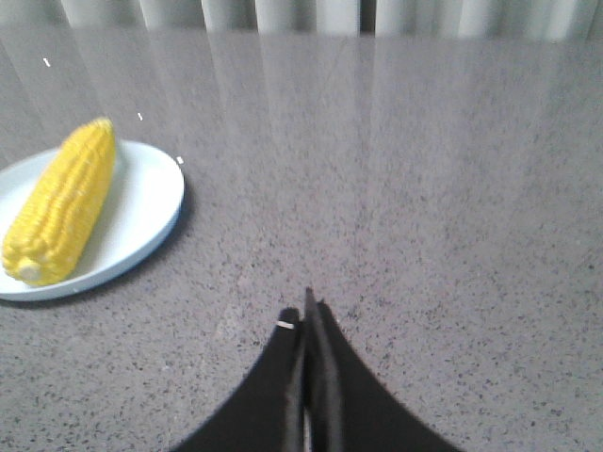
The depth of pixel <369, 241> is 0.352 m.
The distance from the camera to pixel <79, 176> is 0.360 m.
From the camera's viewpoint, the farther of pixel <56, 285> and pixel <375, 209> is pixel <375, 209>.
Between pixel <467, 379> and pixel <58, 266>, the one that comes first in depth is pixel <467, 379>.
